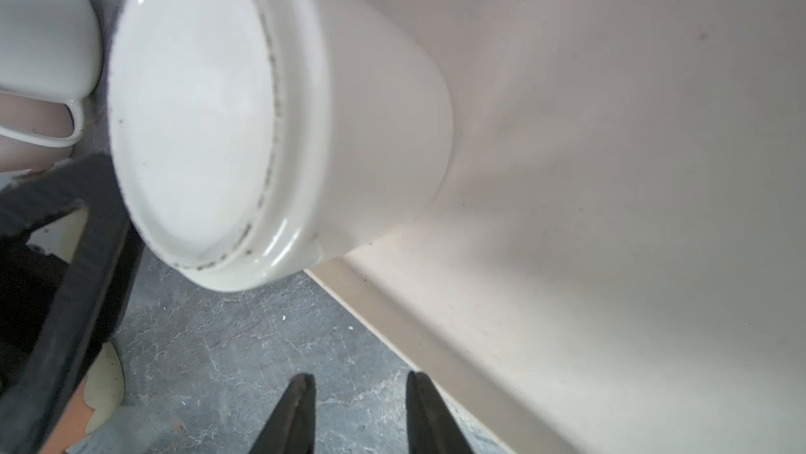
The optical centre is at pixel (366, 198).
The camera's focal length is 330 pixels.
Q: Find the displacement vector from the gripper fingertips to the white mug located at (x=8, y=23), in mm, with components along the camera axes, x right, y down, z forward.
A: (-243, -168, 132)
